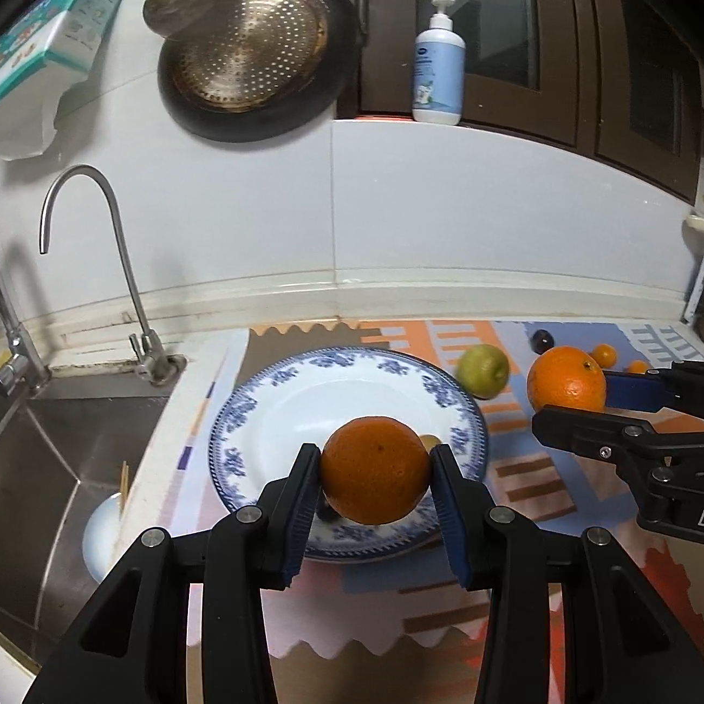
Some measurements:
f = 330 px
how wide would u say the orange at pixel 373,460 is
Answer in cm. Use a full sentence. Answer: The span of the orange at pixel 373,460 from edge to edge is 3.8 cm.
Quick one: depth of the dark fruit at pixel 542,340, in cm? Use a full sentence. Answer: In camera coordinates, the dark fruit at pixel 542,340 has a depth of 35.2 cm.
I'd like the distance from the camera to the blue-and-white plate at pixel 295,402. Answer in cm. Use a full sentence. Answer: The blue-and-white plate at pixel 295,402 is at a depth of 28.8 cm.
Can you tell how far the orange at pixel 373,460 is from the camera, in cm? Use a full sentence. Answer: Relative to the camera, the orange at pixel 373,460 sits at a depth of 10.6 cm.
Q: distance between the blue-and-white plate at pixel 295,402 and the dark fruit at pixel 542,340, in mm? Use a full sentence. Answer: A straight line from the blue-and-white plate at pixel 295,402 to the dark fruit at pixel 542,340 would be 279 mm long.
